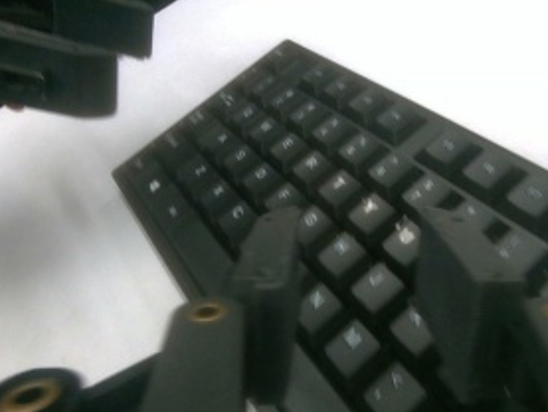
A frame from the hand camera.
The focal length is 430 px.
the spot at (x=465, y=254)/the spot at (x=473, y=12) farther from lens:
the spot at (x=473, y=12)
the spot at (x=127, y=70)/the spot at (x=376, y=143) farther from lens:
the spot at (x=127, y=70)
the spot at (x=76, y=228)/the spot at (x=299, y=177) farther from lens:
the spot at (x=76, y=228)
